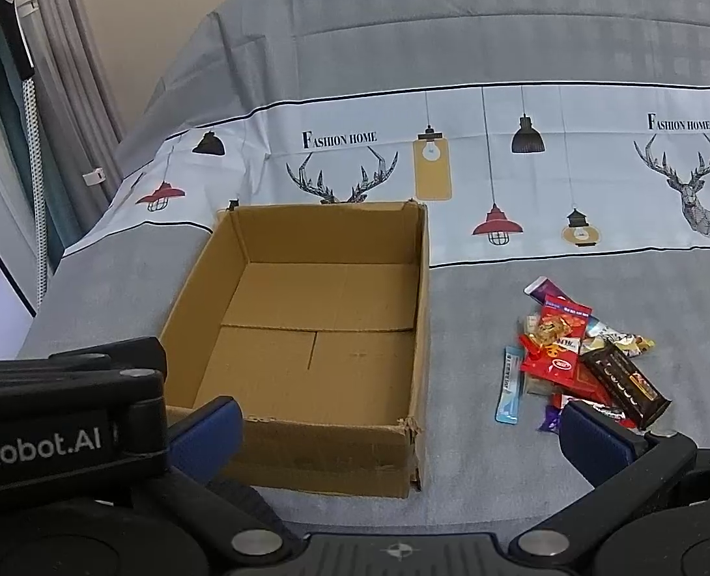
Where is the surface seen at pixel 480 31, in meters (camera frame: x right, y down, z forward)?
(0.203, -0.436, 0.723)

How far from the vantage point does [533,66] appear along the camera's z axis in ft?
2.380

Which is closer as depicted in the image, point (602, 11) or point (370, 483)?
point (370, 483)

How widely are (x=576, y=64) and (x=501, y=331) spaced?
0.488 m

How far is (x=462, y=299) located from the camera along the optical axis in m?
0.673

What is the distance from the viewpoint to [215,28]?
78.9 centimetres

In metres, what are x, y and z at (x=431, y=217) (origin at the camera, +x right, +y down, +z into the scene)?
(0.123, -0.115, 0.778)

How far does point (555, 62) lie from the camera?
715mm

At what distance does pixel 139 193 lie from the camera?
70.0 centimetres

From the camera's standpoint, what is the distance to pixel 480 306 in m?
0.655

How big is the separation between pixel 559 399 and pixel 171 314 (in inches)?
17.90

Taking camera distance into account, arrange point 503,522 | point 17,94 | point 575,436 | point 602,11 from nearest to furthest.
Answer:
1. point 575,436
2. point 503,522
3. point 602,11
4. point 17,94

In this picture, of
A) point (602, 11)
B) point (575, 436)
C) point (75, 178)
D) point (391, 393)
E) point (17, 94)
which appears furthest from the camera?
point (75, 178)

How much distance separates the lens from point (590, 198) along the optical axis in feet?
2.404

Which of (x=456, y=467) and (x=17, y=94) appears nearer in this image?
(x=456, y=467)

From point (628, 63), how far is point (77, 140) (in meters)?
1.086

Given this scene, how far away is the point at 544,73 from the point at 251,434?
71.3 centimetres

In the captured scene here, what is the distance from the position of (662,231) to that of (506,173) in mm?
284

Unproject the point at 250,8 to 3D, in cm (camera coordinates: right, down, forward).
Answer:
(-19.9, -50.1, 76.1)

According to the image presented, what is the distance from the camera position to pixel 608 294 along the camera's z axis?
62.3cm

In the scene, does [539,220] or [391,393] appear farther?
[539,220]

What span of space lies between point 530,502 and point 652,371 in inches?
9.27

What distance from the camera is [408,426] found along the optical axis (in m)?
0.398
